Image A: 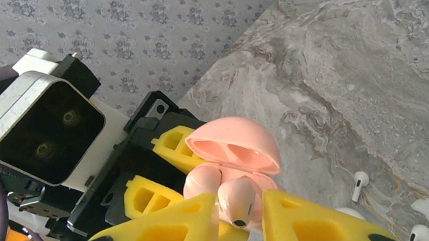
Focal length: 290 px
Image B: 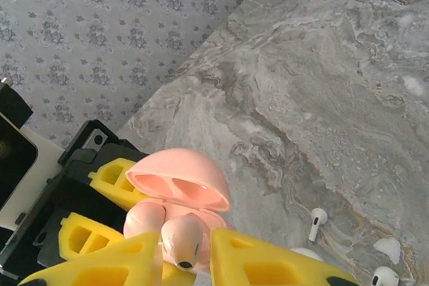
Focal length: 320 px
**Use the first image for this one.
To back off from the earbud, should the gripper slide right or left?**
left

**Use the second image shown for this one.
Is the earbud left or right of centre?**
right

